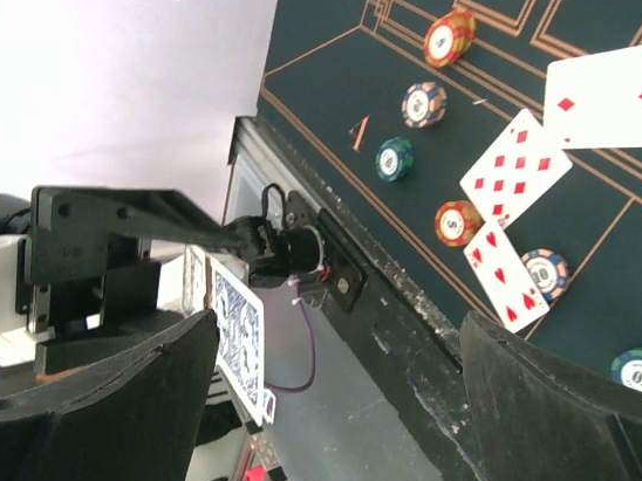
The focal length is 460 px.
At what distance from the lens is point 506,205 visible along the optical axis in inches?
15.06

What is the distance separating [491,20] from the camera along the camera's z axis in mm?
378

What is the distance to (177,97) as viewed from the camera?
729mm

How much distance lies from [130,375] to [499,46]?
0.386 metres

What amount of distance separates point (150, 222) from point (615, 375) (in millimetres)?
331

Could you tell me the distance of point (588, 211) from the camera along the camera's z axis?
1.069 ft

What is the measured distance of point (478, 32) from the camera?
0.390m

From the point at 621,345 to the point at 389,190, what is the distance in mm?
271

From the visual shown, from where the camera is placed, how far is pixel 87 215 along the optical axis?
0.279m

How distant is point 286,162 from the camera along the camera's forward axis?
70.0 centimetres

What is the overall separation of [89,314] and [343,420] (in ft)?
1.430

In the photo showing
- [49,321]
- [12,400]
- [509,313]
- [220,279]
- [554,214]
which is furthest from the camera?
[509,313]

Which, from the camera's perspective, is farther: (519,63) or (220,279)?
(519,63)

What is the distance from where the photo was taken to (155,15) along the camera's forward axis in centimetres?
63.9

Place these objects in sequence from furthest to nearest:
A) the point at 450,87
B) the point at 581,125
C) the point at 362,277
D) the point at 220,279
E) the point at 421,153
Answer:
1. the point at 362,277
2. the point at 421,153
3. the point at 450,87
4. the point at 581,125
5. the point at 220,279

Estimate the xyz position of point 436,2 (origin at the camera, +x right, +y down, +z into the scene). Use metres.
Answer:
(0.107, -0.219, 0.425)

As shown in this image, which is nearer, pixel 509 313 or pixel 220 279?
pixel 220 279

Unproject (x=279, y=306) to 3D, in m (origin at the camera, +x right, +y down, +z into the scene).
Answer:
(-0.069, 0.110, 0.770)

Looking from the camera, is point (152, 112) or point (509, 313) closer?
point (509, 313)

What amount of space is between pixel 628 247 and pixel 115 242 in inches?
13.74

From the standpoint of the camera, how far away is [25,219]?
326 mm

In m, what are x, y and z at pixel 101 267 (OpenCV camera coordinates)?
(-0.143, 0.018, 0.305)

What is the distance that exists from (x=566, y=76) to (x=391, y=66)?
0.642 ft
